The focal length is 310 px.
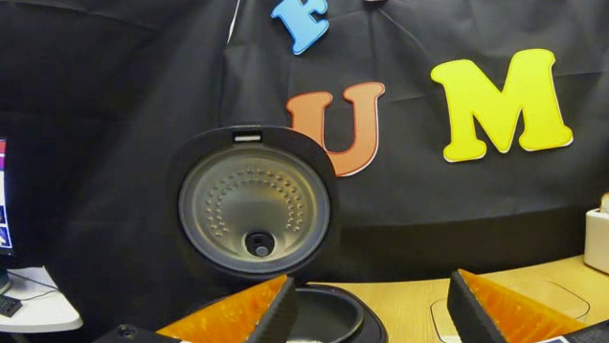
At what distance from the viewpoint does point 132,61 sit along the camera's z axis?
0.808 m

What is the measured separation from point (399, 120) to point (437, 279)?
0.474 metres

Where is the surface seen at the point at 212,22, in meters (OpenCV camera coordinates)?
(-0.387, -0.622, 1.003)

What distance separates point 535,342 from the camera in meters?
0.062

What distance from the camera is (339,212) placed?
38.9cm

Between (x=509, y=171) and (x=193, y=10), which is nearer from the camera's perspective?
(x=509, y=171)

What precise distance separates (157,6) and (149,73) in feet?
0.918

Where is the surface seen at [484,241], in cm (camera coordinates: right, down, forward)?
(41.7, 20.1, 61.3)

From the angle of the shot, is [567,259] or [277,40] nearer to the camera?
[567,259]

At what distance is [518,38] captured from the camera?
536 millimetres

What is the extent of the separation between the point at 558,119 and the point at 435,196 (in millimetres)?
368

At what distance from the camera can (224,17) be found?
104.3 centimetres

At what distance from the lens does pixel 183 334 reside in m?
0.093

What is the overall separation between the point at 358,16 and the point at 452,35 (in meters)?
0.313

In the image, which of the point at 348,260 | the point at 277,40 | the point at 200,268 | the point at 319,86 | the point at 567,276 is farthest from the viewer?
the point at 277,40

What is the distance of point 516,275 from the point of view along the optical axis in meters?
0.544

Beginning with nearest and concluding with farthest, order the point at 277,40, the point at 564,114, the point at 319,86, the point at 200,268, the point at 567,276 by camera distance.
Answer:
the point at 200,268 < the point at 567,276 < the point at 564,114 < the point at 319,86 < the point at 277,40

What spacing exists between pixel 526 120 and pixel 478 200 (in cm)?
24.4

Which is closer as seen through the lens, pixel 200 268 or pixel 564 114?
pixel 200 268

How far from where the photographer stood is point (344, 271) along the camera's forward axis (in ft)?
2.547

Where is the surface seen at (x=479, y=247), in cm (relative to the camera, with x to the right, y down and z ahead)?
(40.6, 21.8, 62.1)

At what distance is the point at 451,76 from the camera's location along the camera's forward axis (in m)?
0.641

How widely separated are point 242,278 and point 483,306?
342 mm
